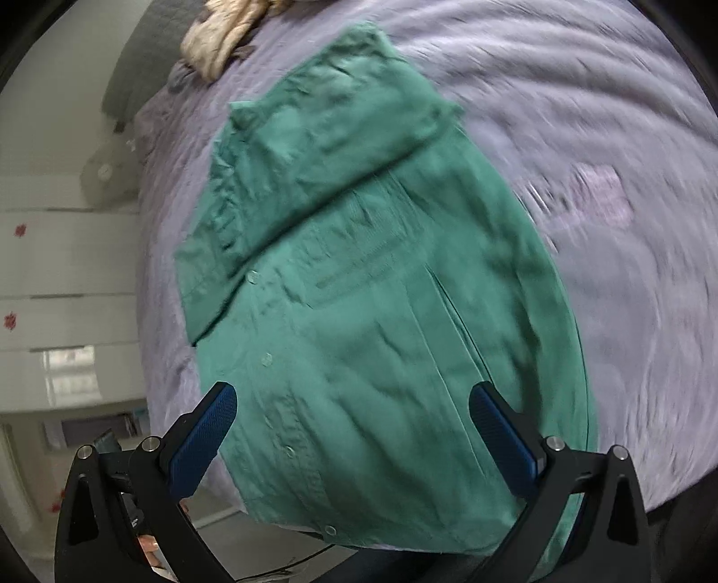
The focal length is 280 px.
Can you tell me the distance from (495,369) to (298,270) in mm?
205

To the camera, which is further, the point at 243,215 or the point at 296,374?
the point at 243,215

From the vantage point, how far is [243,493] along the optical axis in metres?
0.345

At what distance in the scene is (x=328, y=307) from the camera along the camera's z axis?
9.55 inches

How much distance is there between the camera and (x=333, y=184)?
23.4 centimetres

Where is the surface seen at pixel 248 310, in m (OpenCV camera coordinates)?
(-0.135, 0.006, 0.335)

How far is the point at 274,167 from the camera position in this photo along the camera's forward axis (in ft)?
0.951

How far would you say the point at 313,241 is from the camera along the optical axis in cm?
26.2

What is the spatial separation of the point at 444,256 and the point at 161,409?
35.30 inches

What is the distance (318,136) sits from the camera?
24.7 cm

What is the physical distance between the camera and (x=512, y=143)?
15.2 centimetres

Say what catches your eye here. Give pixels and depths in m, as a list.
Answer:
- green jacket [382,337]: 0.200 m

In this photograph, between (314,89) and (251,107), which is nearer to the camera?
(314,89)

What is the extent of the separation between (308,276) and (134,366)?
2.002 metres

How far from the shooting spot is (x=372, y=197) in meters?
0.217

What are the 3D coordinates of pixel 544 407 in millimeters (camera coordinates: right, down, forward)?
(105, 56, 120)

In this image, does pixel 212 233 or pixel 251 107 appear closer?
pixel 251 107

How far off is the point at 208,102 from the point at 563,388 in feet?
2.807
